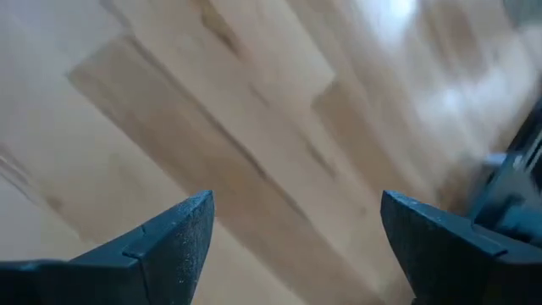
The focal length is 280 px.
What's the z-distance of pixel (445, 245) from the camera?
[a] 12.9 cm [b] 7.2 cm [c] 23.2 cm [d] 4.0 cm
b
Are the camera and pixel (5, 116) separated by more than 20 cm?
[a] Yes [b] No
b
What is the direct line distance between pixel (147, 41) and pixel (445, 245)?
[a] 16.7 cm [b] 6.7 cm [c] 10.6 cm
a
